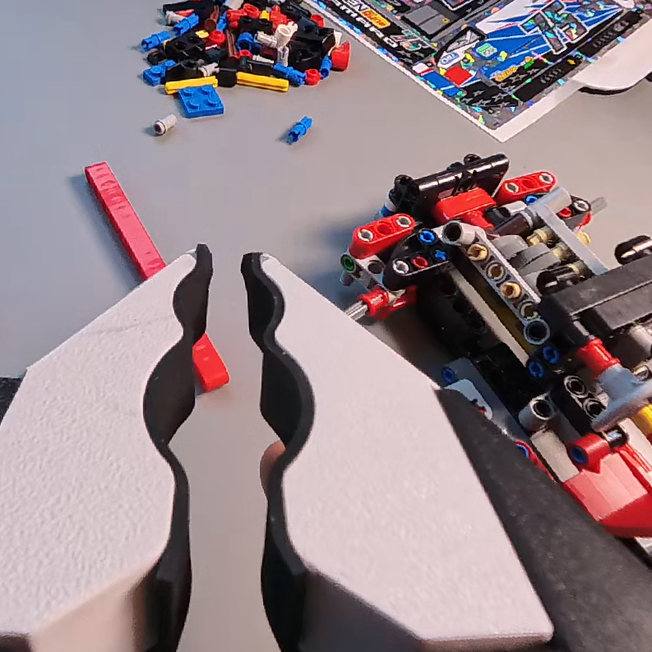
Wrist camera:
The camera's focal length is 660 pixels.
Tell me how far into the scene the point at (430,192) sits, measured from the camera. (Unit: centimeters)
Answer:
The camera is 23.1 centimeters from the point at (430,192).
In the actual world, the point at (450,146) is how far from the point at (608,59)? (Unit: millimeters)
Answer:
Best guess: 119 millimeters.
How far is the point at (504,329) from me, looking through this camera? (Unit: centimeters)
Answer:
That's 24.2 centimeters.
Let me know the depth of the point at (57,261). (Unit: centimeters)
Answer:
Looks like 21.7 centimeters.
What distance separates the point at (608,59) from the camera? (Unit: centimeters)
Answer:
It's about 35.8 centimeters away.
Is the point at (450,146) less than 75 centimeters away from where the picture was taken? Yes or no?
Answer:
yes
